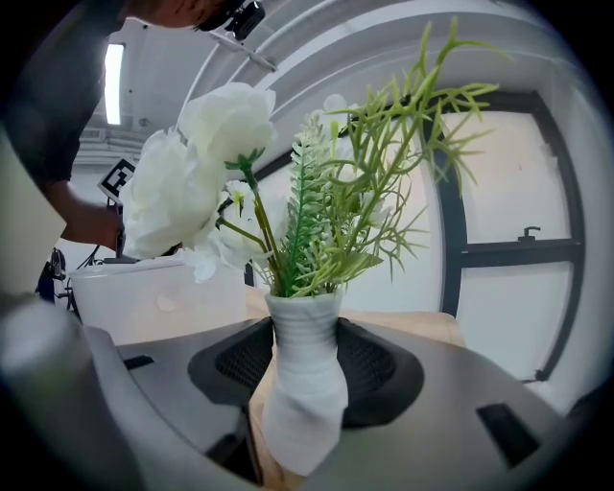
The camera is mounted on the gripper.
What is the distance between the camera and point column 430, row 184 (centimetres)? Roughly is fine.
56 cm
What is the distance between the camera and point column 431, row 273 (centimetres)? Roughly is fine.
59 cm
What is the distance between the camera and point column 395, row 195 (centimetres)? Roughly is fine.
67 cm
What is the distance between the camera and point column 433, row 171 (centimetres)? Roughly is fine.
52 cm
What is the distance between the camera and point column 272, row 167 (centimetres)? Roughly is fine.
118 cm
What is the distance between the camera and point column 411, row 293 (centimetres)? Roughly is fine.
65 cm
